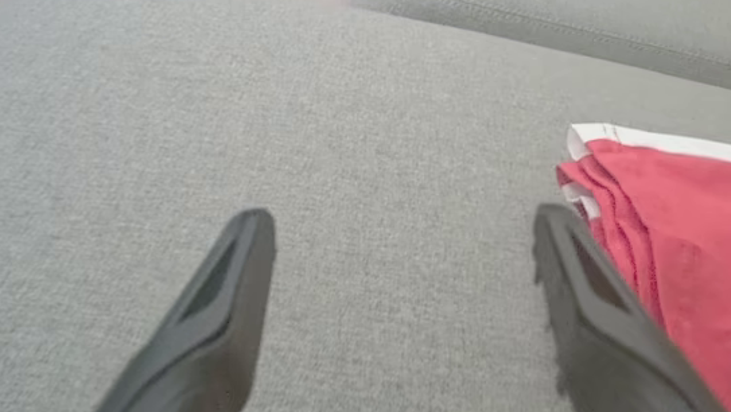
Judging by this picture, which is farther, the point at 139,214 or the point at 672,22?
the point at 672,22

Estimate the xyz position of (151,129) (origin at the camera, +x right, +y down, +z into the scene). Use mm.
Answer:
(-99, -36, 310)

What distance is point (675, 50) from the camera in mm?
667

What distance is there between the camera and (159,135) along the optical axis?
30.8cm

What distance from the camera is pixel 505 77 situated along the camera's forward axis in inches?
16.65

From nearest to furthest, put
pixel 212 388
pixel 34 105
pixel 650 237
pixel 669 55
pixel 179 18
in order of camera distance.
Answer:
pixel 212 388 → pixel 650 237 → pixel 34 105 → pixel 179 18 → pixel 669 55

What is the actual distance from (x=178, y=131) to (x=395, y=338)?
0.148 metres

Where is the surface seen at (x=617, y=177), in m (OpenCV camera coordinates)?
(0.096, -0.011, 0.247)

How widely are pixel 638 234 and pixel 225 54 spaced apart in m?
0.255

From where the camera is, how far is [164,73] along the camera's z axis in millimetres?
352

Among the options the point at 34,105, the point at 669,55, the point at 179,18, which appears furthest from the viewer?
the point at 669,55

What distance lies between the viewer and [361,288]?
0.838ft

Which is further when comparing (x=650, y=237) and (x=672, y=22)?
(x=672, y=22)

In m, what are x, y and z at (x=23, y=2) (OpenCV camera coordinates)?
(-0.217, -0.130, 0.418)

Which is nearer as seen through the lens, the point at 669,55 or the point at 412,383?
the point at 412,383

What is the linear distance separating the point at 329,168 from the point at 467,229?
70 millimetres

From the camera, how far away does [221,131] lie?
318 millimetres

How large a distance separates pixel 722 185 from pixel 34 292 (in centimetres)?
26.3

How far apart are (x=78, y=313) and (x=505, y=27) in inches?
21.26

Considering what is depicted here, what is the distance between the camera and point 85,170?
28.3 centimetres

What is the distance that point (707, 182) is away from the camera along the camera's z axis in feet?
0.855

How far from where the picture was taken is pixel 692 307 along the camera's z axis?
0.214 meters

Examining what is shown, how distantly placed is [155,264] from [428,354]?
0.105 m
